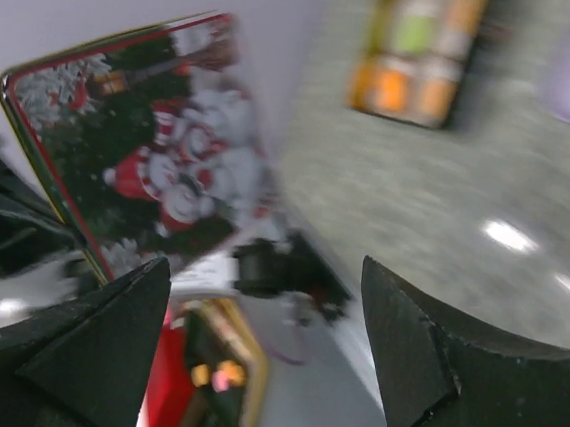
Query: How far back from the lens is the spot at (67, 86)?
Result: 23.8 cm.
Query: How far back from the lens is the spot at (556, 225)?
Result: 34.5 cm.
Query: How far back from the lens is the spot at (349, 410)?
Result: 56.1 cm.
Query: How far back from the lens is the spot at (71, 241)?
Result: 26.0 cm.
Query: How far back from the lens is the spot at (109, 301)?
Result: 9.8 cm.
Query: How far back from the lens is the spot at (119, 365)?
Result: 10.1 cm.
